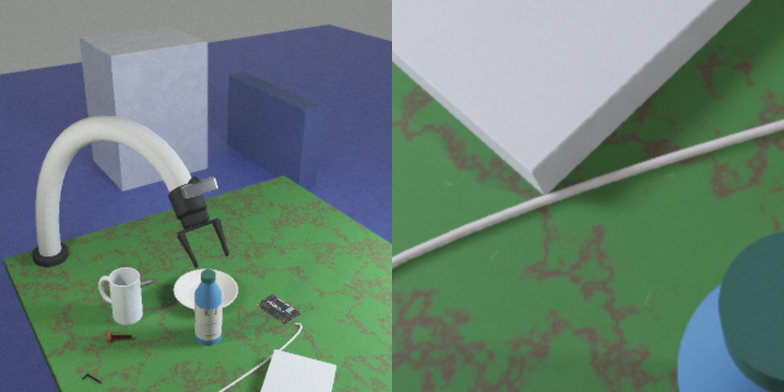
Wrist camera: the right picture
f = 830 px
<question>What's the distance to pixel (413, 270) from the camera position?</question>
<answer>approx. 36.1 centimeters</answer>
<question>Estimate the distance that separates pixel (650, 45) and pixel (750, 171).</question>
<answer>approx. 7.0 centimeters</answer>
<question>Give the depth of pixel (650, 45) relative to the camera.</question>
<answer>approx. 36.0 centimeters</answer>
